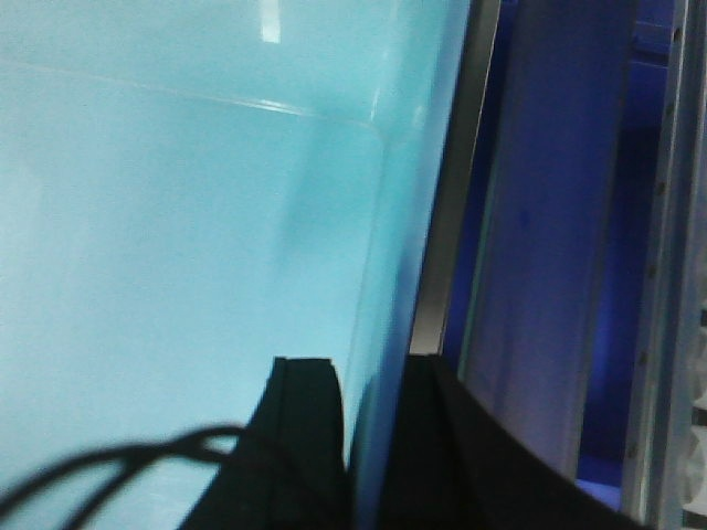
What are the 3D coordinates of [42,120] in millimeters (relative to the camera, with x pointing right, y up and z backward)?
(-119, 48, -211)

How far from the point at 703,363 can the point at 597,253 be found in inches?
2.28

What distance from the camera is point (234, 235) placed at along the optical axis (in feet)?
0.692

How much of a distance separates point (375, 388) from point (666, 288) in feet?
0.629

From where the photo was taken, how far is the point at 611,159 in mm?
216

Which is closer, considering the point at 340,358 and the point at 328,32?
the point at 328,32

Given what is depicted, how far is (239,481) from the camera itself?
0.240 feet

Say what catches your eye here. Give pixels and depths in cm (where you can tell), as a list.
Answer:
- steel divider [453, 221]
- dark blue bin [552, 243]: 20.4 cm

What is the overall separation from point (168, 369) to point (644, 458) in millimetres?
211

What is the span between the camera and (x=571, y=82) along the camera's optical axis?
21.6 centimetres

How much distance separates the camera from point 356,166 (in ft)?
0.729

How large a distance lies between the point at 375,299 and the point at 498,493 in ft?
0.424

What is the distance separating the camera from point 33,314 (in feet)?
0.678

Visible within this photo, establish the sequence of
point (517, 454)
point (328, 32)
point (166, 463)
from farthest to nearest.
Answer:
point (166, 463), point (328, 32), point (517, 454)

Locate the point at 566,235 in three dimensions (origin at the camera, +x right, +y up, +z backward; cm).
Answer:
(8.0, 0.4, -20.6)

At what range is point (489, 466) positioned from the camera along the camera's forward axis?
0.244 ft

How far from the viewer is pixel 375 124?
8.61 inches

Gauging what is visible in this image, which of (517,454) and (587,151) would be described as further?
(587,151)
